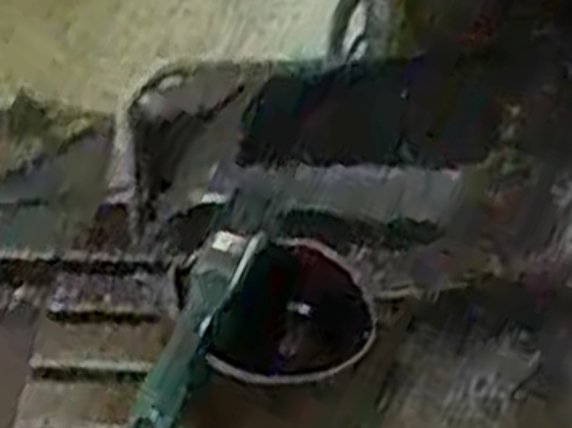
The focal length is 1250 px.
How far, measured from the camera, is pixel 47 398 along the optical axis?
633 mm

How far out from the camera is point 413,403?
0.631 metres

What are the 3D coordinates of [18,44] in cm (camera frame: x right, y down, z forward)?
(-39.9, -25.3, 186.2)

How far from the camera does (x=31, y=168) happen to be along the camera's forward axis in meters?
1.651

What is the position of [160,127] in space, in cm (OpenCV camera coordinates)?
(-9.2, -6.2, 91.0)

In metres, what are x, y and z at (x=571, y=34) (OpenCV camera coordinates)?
(0.176, -0.111, 0.805)

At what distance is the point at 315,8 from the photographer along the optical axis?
70.79 inches

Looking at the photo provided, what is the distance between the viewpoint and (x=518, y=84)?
2.933 ft

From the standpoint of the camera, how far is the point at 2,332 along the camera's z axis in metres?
0.683

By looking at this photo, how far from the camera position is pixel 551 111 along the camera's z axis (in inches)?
35.61

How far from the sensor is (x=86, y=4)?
5.948ft

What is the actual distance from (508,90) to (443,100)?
0.186 feet

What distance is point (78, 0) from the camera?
181.1 cm
